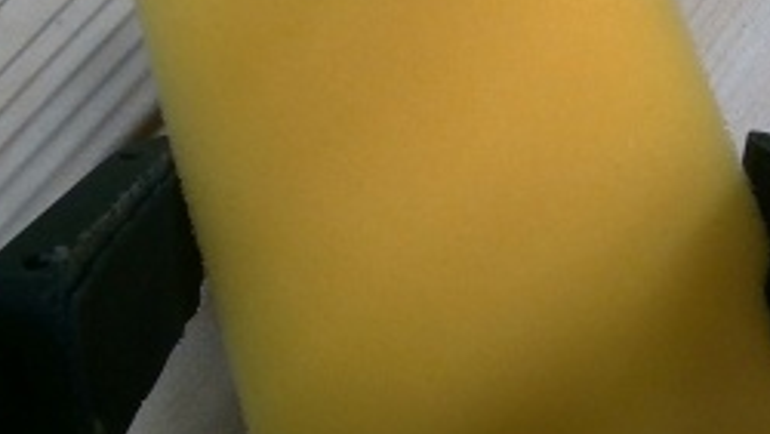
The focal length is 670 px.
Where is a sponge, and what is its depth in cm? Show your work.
Location: (478, 232)
Edge pixels: (216, 297), (733, 157)
Size in pixels = sqrt((733 - 216)^2 + (297 - 157)^2) = 536 px
Actual size: about 6.5 cm
Depth = focal length * actual size / size in pixels = 670 * 6.5 / 536 = 8.1 cm
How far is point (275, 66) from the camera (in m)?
0.08
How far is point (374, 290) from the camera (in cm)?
7.5
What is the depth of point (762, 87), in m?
0.12
